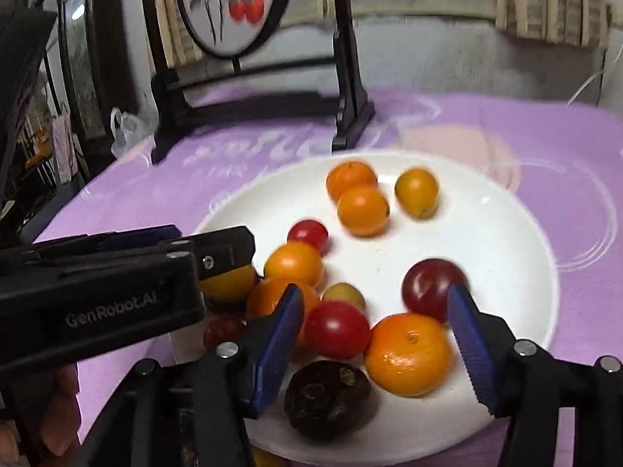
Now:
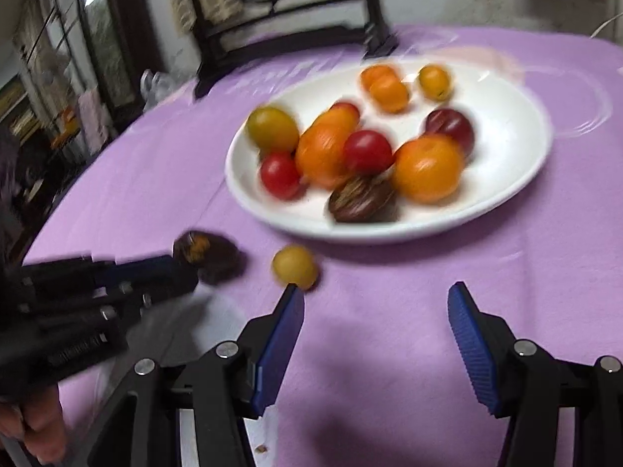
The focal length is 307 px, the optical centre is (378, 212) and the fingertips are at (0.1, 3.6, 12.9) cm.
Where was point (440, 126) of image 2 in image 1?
[427, 290]
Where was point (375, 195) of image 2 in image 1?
[345, 404]
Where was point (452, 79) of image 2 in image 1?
[438, 187]
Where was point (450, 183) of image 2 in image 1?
[438, 379]
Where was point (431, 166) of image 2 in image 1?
[415, 366]
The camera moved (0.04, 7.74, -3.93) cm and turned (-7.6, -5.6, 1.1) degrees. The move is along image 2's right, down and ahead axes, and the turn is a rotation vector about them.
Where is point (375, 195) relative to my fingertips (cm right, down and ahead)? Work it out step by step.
Match in image 1: (345, 404)
Lens distortion: too large to triangulate
Depth ≈ 16.5 cm
Right of the camera = (x - centre x) * depth / focal length = (375 - 378) * 16.5 / 307 = -0.2 cm
Down from the camera = (y - centre y) * depth / focal length = (195 - 212) * 16.5 / 307 = -0.9 cm
Offset = (right, down, depth) - fingertips = (-0.2, -0.9, 16.5) - (0.1, 3.6, 12.9) = (-0.3, -4.5, 3.6) cm
Is that point where the fingertips would close? no
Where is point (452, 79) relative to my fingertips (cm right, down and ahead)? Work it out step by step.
Match in image 1: (438, 187)
Lens distortion: too large to triangulate
Depth ≈ 28.7 cm
Right of the camera ≈ 7.6 cm
Down from the camera ≈ -13.5 cm
Offset = (right, down, depth) - fingertips = (7.6, -13.5, 28.7) - (0.1, 3.6, 12.9) = (7.5, -17.1, 15.8) cm
Is that point where the fingertips would close? no
